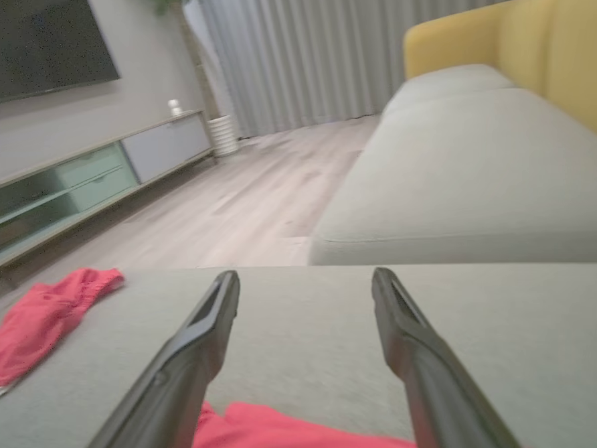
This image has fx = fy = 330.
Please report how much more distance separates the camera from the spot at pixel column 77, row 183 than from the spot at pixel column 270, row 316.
Looks like 1.65 meters.
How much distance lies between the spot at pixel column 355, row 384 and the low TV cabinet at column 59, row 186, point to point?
I'd say 2.24 meters.
